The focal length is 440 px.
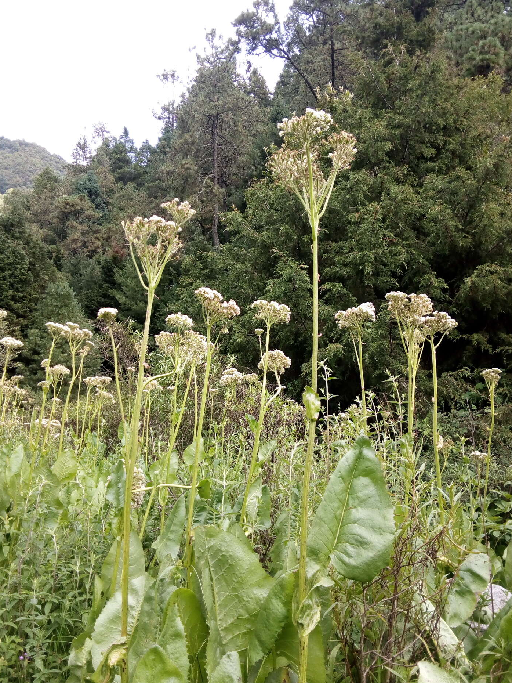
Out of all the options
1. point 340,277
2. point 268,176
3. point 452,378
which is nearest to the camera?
point 452,378

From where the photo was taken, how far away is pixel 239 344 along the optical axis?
952cm

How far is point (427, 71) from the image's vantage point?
32.4 feet

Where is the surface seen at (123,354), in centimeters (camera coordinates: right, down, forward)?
(-242, 23, 808)

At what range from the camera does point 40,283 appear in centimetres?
1908

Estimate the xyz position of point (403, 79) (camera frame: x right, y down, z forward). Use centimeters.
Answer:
(352, -624, 1025)

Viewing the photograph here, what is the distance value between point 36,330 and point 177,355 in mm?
16099

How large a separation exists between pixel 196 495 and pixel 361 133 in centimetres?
1006

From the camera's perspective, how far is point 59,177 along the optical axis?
1538 inches

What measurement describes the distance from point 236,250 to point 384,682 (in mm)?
11559

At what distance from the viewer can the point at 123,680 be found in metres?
0.86

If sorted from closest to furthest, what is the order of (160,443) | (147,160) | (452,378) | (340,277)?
(160,443) < (452,378) < (340,277) < (147,160)

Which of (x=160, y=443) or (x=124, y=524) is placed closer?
(x=124, y=524)

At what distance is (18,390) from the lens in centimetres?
326

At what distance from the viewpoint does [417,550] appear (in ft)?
3.53

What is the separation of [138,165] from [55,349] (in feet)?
73.6

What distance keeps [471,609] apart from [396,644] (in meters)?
0.22

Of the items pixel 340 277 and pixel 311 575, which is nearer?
pixel 311 575

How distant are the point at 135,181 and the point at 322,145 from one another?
112 feet

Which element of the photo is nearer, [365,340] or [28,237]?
[365,340]

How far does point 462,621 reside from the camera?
109 cm

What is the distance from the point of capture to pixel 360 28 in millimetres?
13850

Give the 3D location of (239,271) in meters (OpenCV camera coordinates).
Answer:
(-0.41, -1.75, 10.92)
